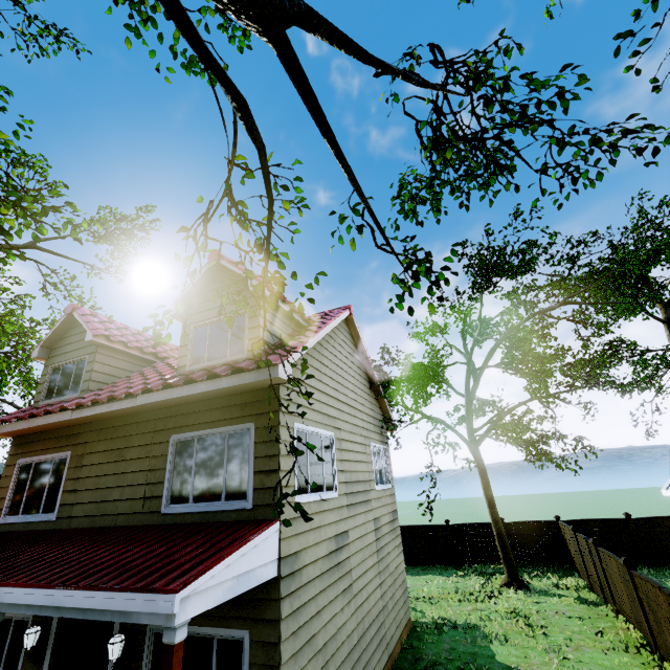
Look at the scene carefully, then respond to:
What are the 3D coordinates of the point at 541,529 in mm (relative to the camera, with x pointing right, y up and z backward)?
(10087, -9474, -16344)

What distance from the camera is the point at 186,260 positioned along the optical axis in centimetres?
368

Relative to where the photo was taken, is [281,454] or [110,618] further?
[281,454]

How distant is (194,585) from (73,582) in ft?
5.48

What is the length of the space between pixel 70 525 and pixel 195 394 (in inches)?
160

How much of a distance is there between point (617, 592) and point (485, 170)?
12132 millimetres

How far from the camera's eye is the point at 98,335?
28.3 feet

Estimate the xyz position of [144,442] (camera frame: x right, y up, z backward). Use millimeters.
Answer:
(-3953, -2232, -6969)

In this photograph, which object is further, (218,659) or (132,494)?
(132,494)

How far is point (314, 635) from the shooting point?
5523mm

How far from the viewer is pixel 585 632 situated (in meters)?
9.33

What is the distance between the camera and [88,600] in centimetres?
378

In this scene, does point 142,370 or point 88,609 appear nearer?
point 88,609

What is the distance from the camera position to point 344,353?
10.2m

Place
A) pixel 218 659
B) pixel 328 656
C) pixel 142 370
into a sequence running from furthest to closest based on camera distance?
pixel 142 370 > pixel 328 656 > pixel 218 659

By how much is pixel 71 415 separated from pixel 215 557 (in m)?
5.54

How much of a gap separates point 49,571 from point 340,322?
806 cm

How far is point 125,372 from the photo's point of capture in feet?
30.6

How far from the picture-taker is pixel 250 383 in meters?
5.96

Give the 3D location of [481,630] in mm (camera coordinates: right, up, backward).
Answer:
(4237, -8580, -9719)

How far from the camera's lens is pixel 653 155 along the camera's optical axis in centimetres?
513

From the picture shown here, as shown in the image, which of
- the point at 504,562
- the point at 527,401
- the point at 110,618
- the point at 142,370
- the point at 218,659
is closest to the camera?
the point at 110,618

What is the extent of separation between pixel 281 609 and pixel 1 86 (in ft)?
33.9
